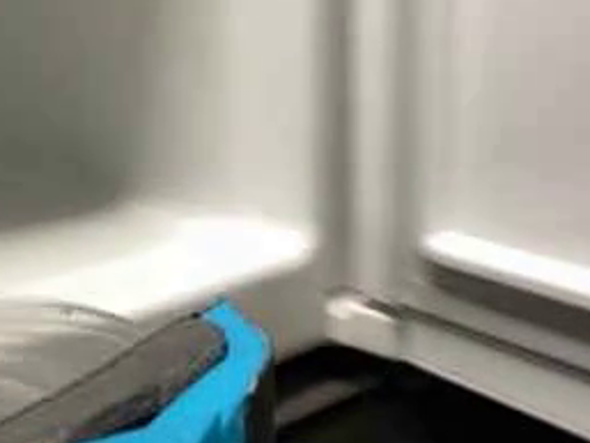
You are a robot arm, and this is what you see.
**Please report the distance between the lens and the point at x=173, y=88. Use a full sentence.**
The depth of the point at x=173, y=88 is 0.37 metres.

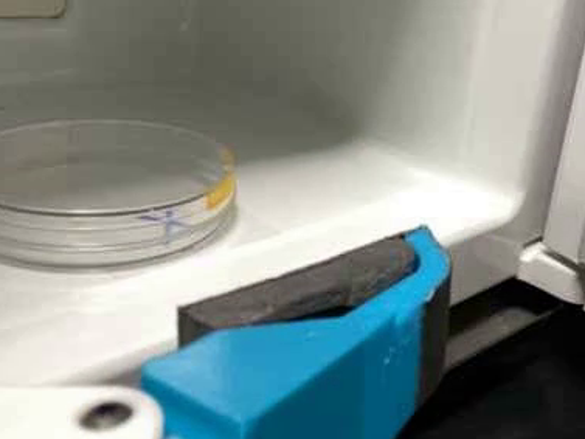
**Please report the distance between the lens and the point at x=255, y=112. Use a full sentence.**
The depth of the point at x=255, y=112 is 0.40 metres.

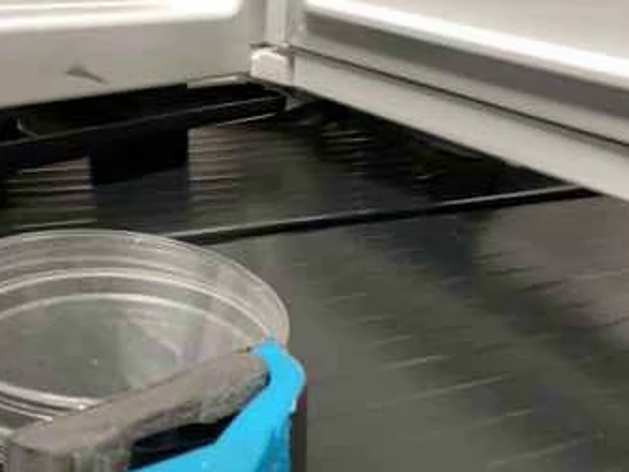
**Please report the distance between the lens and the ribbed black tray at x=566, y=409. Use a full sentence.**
The depth of the ribbed black tray at x=566, y=409 is 0.24 metres.

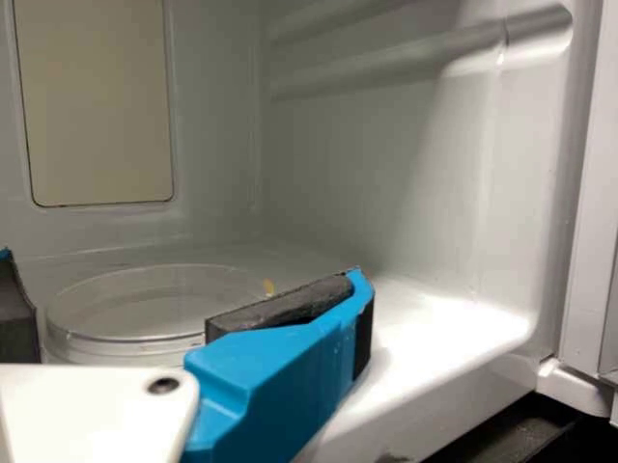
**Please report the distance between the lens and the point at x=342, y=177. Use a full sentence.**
The depth of the point at x=342, y=177 is 0.31 metres.

